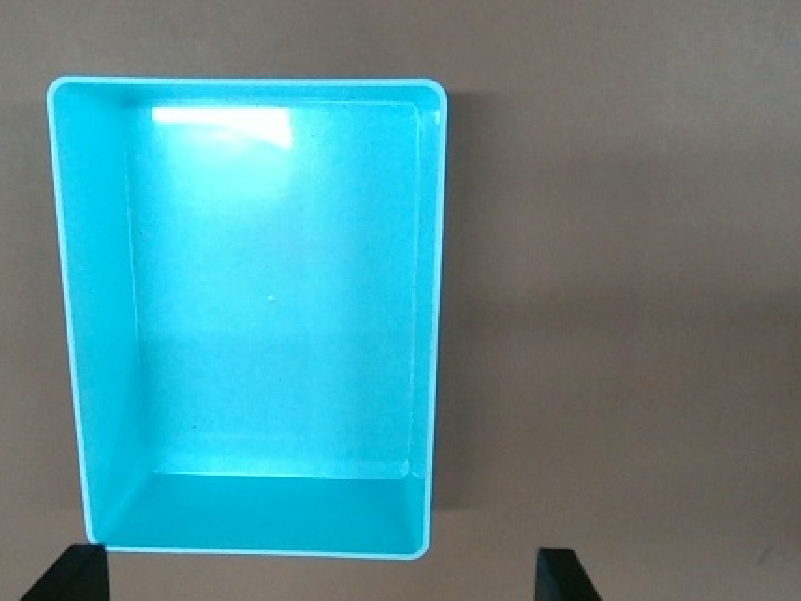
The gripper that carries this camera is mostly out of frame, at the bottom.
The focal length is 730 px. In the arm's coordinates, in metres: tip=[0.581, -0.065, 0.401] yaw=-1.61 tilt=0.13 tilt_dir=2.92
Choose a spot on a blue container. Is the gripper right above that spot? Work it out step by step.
Blue container: pixel (251, 221)
Going straight down, the gripper lands at: (365, 283)
Offset right in the image ≈ -0.085 m
Offset up in the image ≈ 0.050 m
Image right, in the arm's axes = (cos(yaw), sin(yaw)) = (cos(-1.61), sin(-1.61)) = (-0.039, -0.999)
Image up, in the arm's axes = (-sin(yaw), cos(yaw)) = (0.999, -0.039)
Move = offset right × image right + offset up × image up = -0.085 × (-0.039, -0.999) + 0.050 × (0.999, -0.039) = (0.053, 0.083) m
New position = tip + move = (0.581, -0.065) + (0.053, 0.083) = (0.634, 0.018) m
Distance to move = √(0.053² + 0.083²) = 0.098 m
Lined up (within 0.02 m)? 0.098 ≥ 0.02, so no
